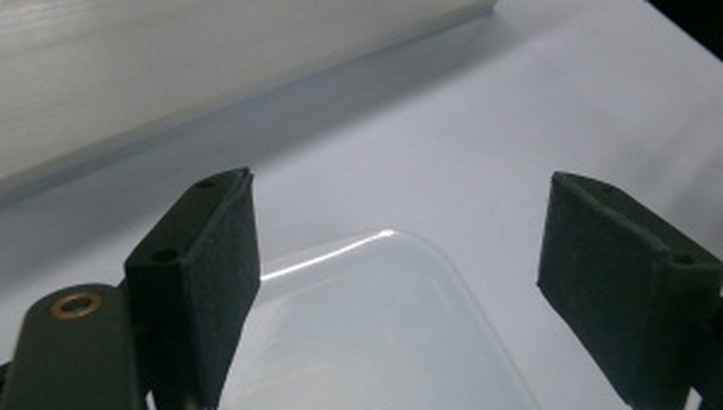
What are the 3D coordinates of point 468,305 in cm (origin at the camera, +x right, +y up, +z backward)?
(5.5, -5.1, -26.7)

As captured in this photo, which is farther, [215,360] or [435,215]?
[435,215]

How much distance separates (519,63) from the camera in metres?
0.399

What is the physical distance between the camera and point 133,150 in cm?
25.9

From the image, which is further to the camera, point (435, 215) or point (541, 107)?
point (541, 107)

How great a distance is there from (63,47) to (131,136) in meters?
0.063

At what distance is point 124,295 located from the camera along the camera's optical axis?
0.073 metres

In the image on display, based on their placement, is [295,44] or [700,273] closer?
[700,273]

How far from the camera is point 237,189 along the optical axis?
3.86 inches

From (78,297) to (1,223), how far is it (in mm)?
187

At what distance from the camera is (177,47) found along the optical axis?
0.289 m

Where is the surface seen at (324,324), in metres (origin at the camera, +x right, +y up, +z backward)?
(-0.017, -0.055, -0.238)

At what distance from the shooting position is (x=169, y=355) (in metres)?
0.075

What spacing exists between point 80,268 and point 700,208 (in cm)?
38.8

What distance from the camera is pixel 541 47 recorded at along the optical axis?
1.378 feet

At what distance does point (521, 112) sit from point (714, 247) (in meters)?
0.158

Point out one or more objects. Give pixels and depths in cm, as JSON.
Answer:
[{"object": "white lidded container", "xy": [374, 377], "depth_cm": 23.1}]

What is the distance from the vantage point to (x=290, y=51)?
1.029 ft
